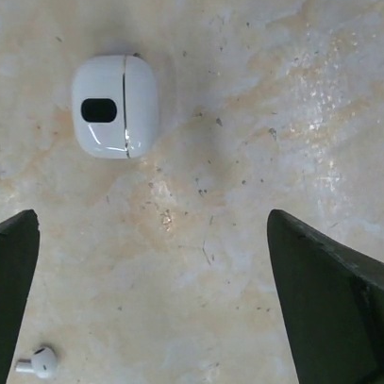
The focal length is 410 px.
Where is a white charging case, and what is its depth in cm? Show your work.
Location: (114, 107)
Opposite edges: (114, 56), (114, 157)
Apparent size = 157 - 56 = 101 px
Actual size: about 5.2 cm
Distance from the camera = focal length * actual size / apparent size = 410 * 5.2 / 101 = 21.1 cm
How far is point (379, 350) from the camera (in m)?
0.073
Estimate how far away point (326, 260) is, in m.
0.096
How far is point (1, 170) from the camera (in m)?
0.244
